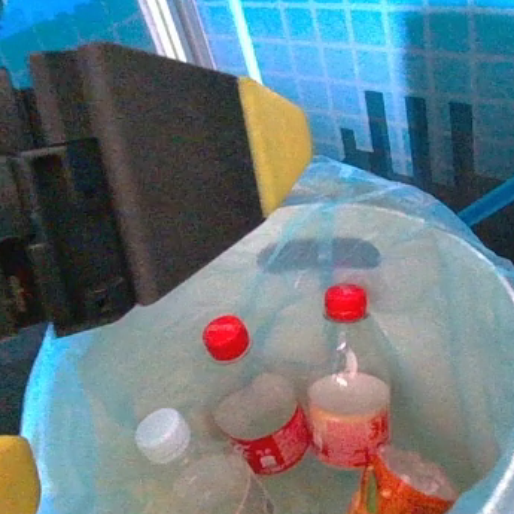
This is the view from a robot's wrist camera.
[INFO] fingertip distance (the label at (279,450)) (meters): 0.359
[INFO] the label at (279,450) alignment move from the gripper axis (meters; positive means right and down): -0.023, 0.254
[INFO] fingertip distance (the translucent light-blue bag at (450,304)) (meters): 0.282
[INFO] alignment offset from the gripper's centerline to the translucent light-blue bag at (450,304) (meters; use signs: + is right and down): 0.087, 0.119
